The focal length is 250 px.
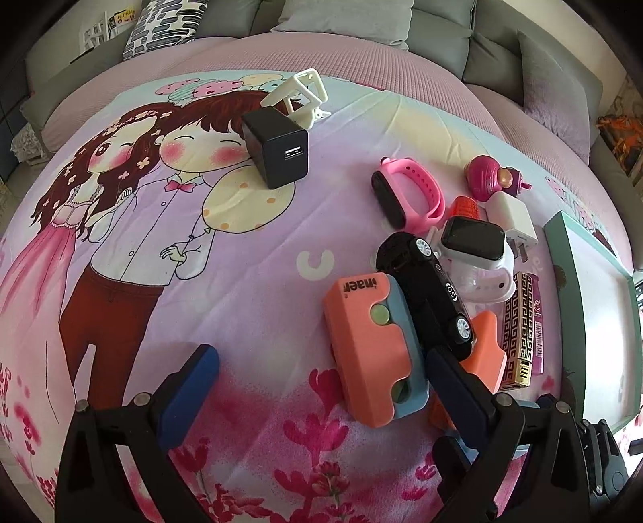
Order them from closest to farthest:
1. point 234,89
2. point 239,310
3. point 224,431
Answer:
point 224,431 → point 239,310 → point 234,89

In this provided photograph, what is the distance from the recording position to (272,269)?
0.437ft

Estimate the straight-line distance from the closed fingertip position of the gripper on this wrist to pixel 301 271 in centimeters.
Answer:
3.9

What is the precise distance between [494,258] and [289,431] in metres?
0.131

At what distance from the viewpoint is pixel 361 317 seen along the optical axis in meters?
0.107

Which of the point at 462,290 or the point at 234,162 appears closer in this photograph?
the point at 462,290

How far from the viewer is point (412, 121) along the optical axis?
22.0 centimetres

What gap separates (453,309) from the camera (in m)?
0.104

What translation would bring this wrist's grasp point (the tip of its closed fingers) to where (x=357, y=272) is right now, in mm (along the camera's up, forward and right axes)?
(37, 8, 21)

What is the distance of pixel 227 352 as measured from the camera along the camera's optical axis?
0.363ft

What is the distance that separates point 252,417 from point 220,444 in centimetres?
2.3

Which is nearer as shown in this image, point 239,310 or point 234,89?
point 239,310

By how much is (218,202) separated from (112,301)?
96mm

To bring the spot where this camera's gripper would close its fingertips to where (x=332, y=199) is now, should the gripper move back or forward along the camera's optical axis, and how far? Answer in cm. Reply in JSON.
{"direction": "forward", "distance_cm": 2.9}

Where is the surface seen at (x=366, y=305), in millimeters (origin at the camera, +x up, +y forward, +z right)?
(-13, 108, 21)

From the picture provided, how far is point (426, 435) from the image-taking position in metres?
0.102

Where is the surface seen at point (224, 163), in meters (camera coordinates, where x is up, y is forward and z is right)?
(0.087, 0.166, -0.074)

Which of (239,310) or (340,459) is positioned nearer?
(340,459)

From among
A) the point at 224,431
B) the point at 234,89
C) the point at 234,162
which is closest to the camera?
the point at 224,431

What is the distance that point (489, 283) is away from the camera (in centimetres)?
12.1

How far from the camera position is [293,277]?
0.435 feet

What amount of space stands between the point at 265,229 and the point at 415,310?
0.097m

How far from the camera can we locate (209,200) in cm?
15.1

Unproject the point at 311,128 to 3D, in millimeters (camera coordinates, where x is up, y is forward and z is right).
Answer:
(131, 190, -8)

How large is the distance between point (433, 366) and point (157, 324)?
139mm

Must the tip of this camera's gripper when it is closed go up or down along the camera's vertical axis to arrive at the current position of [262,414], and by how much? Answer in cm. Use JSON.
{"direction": "down", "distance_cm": 2.9}

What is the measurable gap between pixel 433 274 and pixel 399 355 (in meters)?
0.043
